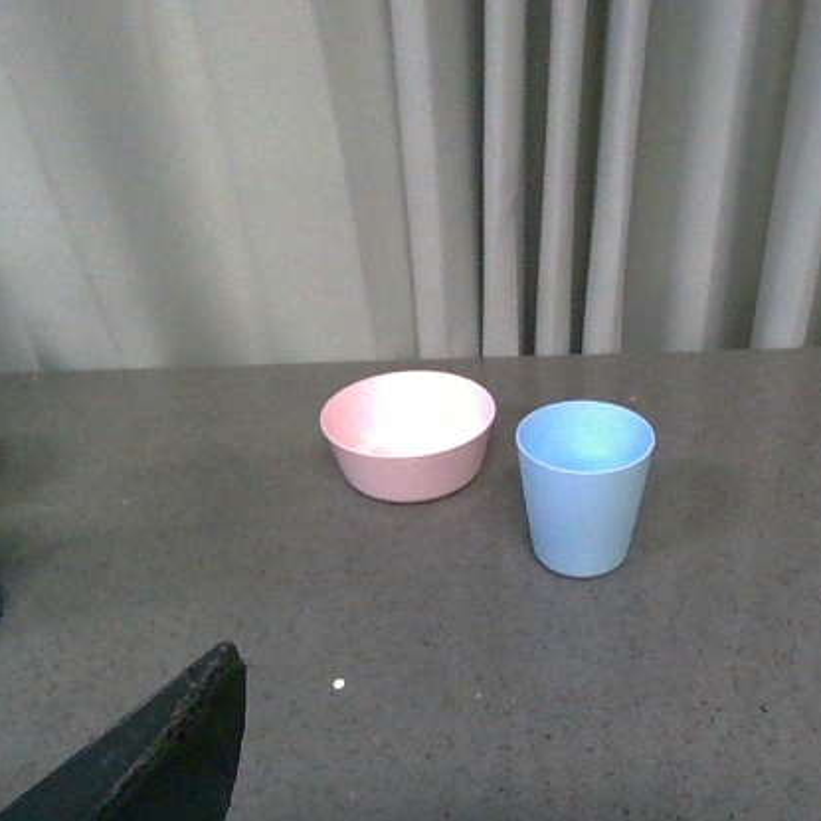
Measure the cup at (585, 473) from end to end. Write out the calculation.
Real span ≈ 10.2 cm
Endpoints: (585, 402), (585, 576)
Span in the image = 576 - 402 = 174 px
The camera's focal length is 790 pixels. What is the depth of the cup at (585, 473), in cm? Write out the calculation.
Distance from the camera = focal length · real span / span in the image = 790 · 10.2 / 174 = 46.3 cm
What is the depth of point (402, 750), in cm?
35.9
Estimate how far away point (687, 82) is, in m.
0.598
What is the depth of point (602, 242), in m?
0.649
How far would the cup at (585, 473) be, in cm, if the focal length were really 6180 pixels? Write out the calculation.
Distance from the camera = focal length · real span / span in the image = 6180 · 10.2 / 174 = 362.3 cm
